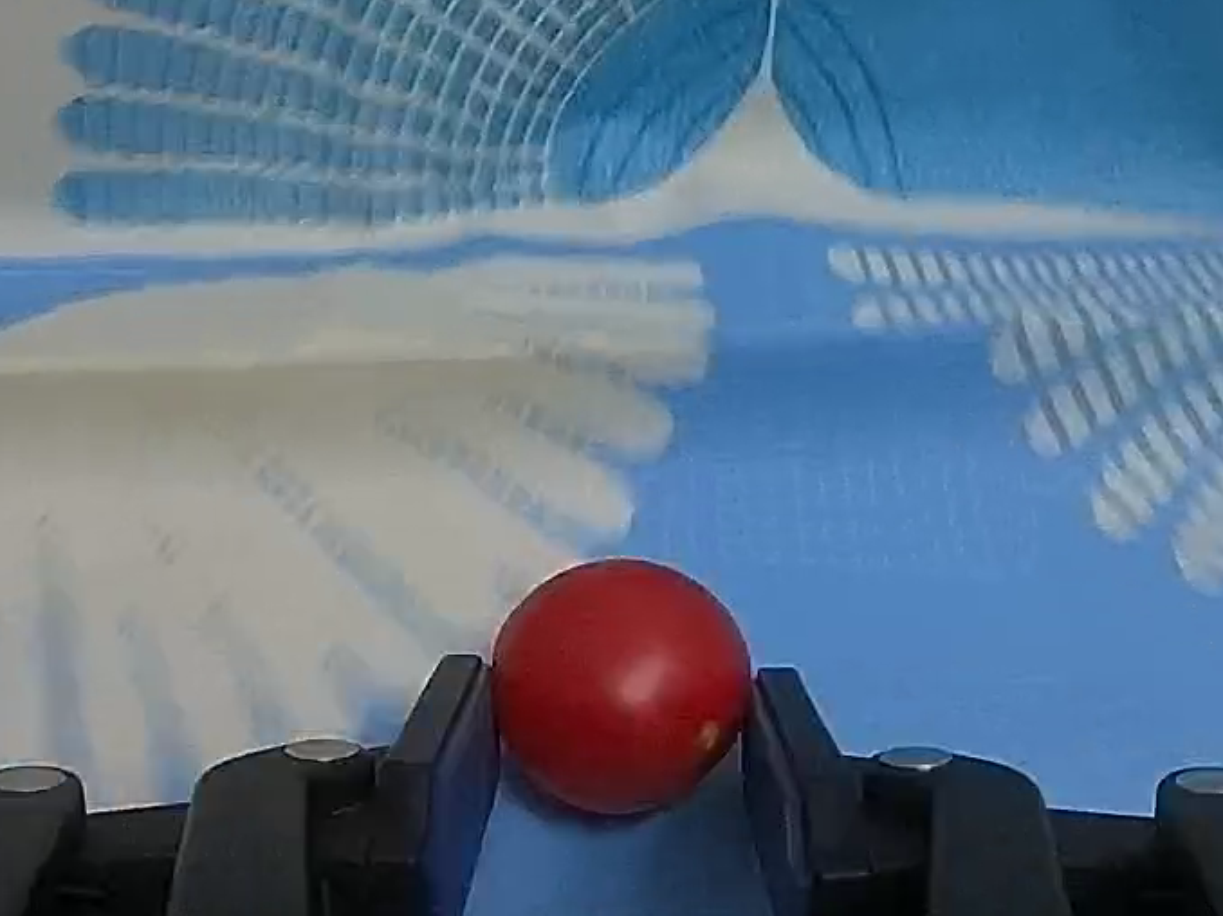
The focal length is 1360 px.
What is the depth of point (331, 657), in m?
0.167
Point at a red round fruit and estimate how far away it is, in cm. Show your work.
Pixel: (619, 671)
Opposite edges: (526, 775), (707, 594)
Size in pixels = sqrt((707 - 526)^2 + (775 - 594)^2) = 256 px
Real size ≈ 2.5 cm
Depth = focal length * real size / size in pixels = 1360 * 2.5 / 256 = 13.3 cm
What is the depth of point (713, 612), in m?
0.135
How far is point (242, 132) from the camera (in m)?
0.249
